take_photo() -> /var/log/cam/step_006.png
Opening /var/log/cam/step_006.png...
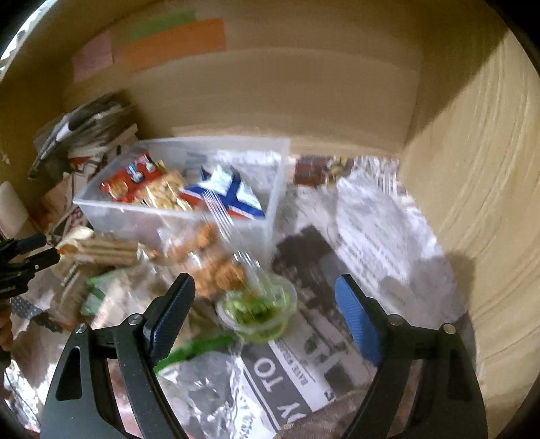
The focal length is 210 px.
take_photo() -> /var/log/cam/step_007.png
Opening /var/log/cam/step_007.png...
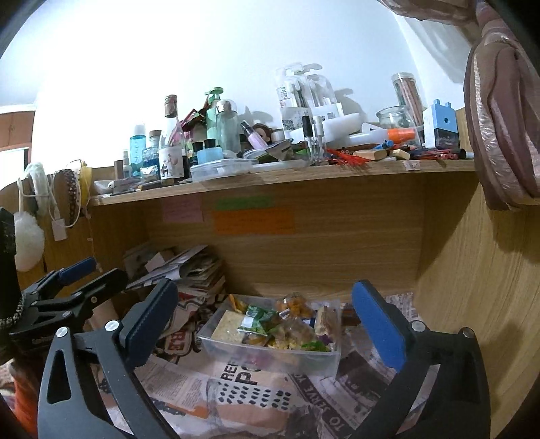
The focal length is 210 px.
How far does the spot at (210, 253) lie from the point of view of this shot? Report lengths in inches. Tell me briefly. Estimated at 21.5 inches.
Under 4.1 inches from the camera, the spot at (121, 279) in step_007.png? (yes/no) No.
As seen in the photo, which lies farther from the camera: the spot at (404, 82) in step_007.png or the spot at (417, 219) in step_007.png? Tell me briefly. Looks like the spot at (417, 219) in step_007.png.
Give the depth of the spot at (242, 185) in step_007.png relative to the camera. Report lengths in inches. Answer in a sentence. It's 9.9 inches away.
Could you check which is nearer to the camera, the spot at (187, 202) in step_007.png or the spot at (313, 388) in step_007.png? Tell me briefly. The spot at (313, 388) in step_007.png, I think.
